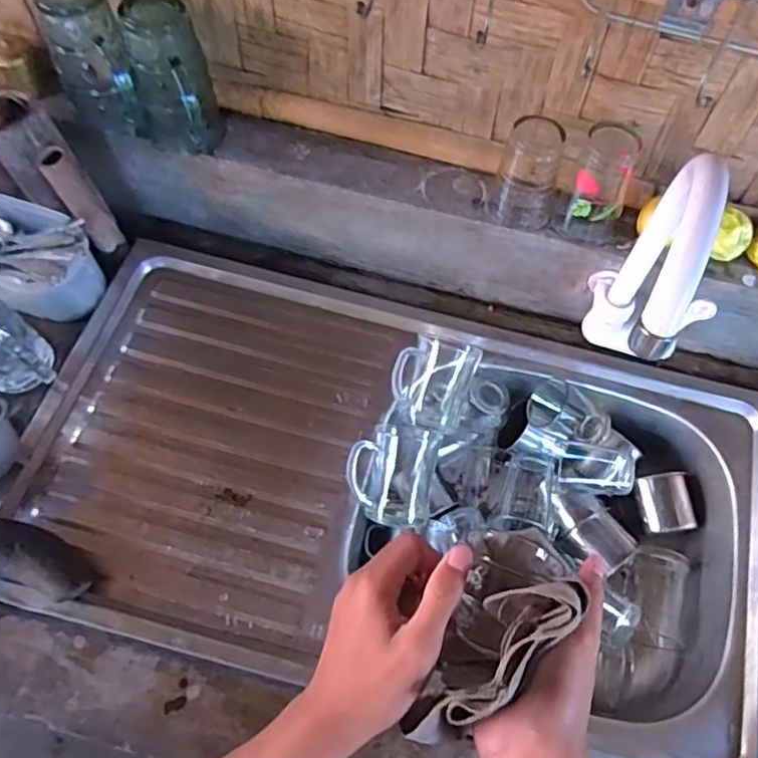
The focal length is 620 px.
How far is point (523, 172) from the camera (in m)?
0.58
